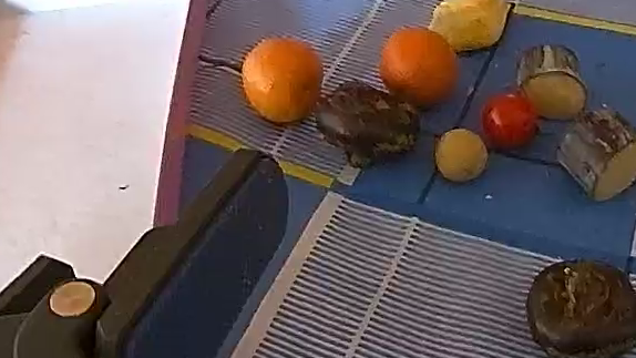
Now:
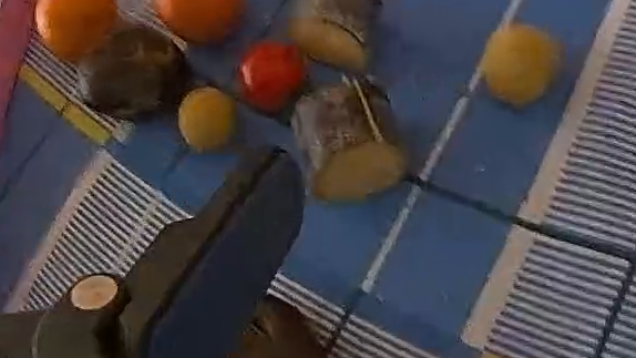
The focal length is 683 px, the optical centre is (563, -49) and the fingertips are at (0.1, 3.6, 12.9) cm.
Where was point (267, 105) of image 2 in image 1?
[511, 142]
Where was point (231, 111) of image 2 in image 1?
[482, 147]
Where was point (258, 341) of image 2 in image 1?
[572, 298]
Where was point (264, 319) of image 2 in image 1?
[572, 283]
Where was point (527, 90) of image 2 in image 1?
out of view
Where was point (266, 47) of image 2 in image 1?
[508, 100]
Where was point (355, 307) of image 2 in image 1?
[631, 268]
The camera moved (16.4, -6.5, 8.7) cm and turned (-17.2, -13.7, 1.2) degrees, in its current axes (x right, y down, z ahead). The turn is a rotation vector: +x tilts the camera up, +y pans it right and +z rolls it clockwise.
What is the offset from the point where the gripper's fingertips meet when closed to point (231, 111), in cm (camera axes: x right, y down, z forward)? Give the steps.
Same point in image 1: (482, 147)
Lens distortion: too large to triangulate
Depth: about 22.7 cm
Right of the camera: about -12.3 cm
Down from the camera: about 5.9 cm
Offset = (right, down, depth) - fingertips = (-12.3, 5.9, 22.7) - (0.1, 3.6, 12.9) = (-12.4, 2.3, 9.8) cm
Would closing now pinch that exact spot? no
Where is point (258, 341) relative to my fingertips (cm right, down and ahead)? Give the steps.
Same point in image 1: (572, 298)
Lens distortion: too large to triangulate
Depth: about 16.3 cm
Right of the camera: about -9.0 cm
Down from the camera: about 11.5 cm
Offset = (right, down, depth) - fingertips = (-9.0, 11.5, 16.3) - (0.1, 3.6, 12.9) = (-9.1, 7.9, 3.4) cm
Would closing now pinch that exact spot? no
